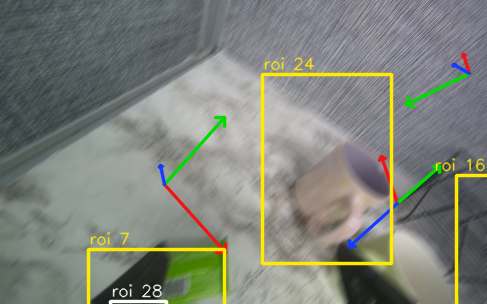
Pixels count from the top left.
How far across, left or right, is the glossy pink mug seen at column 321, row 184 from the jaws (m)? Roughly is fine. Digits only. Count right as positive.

0.10

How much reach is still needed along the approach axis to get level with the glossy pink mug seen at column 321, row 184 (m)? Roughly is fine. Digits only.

0.14

